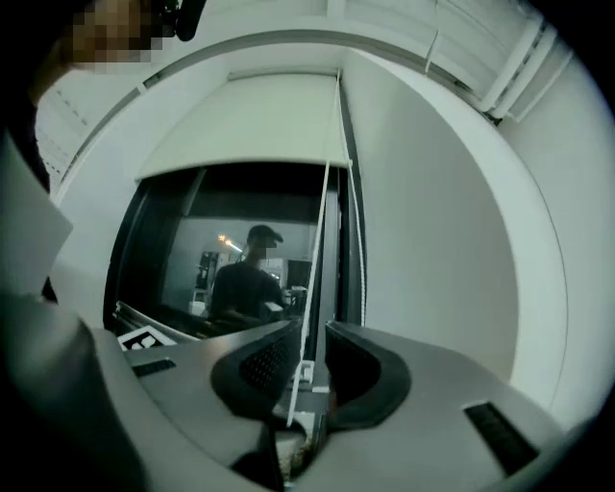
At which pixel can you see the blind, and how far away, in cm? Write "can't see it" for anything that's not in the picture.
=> (250,126), 37.5cm
